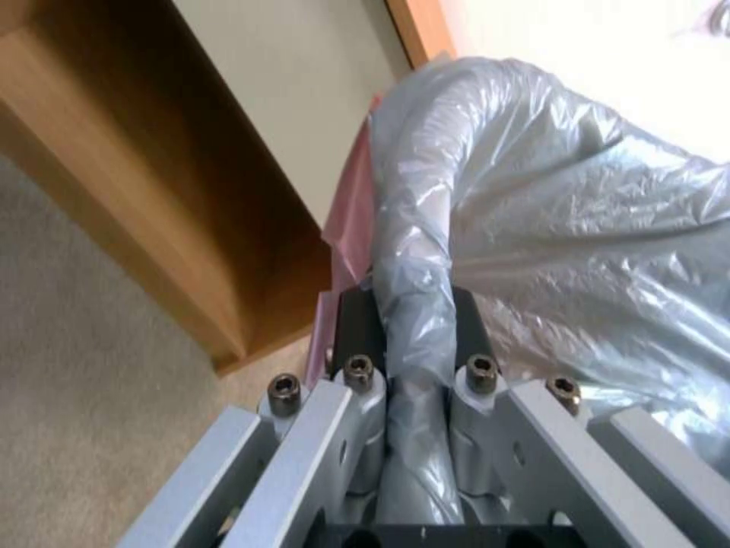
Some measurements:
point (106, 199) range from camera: 42 cm
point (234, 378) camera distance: 60 cm
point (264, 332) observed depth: 52 cm
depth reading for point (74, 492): 38 cm
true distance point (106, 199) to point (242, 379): 29 cm
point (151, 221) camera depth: 46 cm
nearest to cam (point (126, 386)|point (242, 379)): Point (126, 386)
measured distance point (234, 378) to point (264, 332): 12 cm
